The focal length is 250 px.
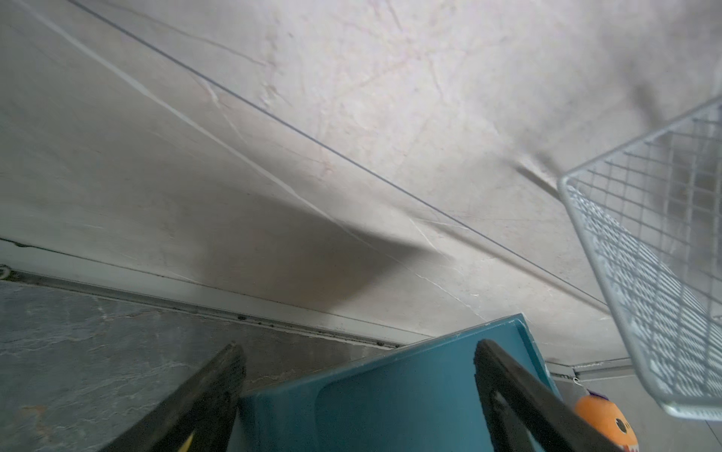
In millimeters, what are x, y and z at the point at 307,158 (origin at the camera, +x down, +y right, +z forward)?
(-34, -33, 158)

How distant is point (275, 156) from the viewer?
158 mm

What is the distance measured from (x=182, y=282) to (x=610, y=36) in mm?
363

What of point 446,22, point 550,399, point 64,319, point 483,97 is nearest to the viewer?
point 550,399

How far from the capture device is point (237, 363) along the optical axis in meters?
0.092

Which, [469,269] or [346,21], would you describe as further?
[469,269]

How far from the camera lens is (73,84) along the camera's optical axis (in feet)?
0.408

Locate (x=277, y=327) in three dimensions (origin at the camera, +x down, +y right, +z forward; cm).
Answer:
(12.3, -9.8, 29.9)

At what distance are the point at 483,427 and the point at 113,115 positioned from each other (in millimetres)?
252

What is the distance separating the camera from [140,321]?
0.231 metres

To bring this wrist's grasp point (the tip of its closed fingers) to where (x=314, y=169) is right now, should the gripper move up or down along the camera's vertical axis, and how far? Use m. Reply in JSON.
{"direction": "up", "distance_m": 0.079}

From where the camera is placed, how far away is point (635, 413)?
63.8 centimetres

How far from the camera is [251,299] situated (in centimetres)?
30.0

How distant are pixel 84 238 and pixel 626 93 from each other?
1.299ft

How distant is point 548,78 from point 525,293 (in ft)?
0.943

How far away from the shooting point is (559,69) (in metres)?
0.115

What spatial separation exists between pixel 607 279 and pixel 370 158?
0.418 ft

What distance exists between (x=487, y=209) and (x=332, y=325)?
0.246 m

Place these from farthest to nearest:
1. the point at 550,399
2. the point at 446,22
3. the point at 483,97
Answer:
the point at 483,97 → the point at 446,22 → the point at 550,399

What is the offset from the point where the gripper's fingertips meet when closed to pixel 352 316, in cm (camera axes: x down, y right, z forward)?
(8.4, -1.1, 26.8)

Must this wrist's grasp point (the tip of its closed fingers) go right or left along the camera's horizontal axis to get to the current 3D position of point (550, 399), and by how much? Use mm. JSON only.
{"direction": "right", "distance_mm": 49}

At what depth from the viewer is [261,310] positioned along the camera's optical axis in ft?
0.983

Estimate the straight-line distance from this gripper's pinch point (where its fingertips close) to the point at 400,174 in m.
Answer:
0.108

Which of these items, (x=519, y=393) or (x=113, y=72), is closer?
(x=519, y=393)

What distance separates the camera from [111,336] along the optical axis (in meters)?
0.216

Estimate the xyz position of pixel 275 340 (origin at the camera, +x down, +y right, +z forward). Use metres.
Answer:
(0.134, -0.098, 0.291)

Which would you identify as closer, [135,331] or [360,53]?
[360,53]
